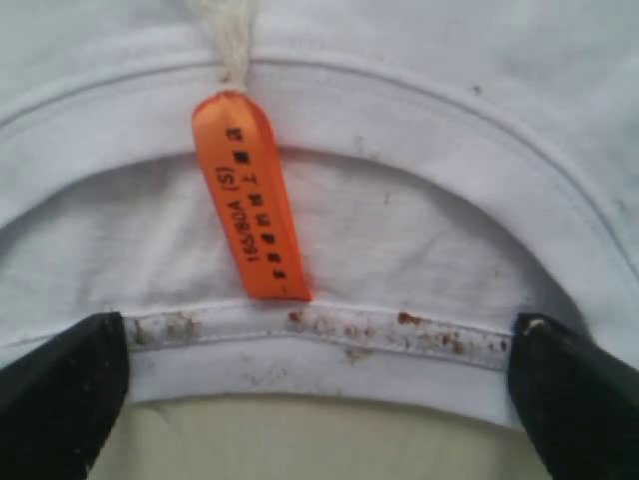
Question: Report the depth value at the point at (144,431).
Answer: The camera is 12.4 centimeters from the point at (144,431).

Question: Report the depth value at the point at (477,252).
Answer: The camera is 10.8 centimeters from the point at (477,252).

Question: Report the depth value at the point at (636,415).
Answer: The camera is 7.8 centimeters from the point at (636,415).

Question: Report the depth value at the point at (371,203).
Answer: The camera is 10.5 centimeters from the point at (371,203).

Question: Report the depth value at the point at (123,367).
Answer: The camera is 11.7 centimeters from the point at (123,367).

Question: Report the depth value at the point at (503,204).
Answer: The camera is 10.3 centimeters from the point at (503,204).

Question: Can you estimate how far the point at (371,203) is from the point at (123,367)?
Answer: It comes to 7.0 centimeters.

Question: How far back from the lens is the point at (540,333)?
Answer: Somewhere near 10.6 centimeters.

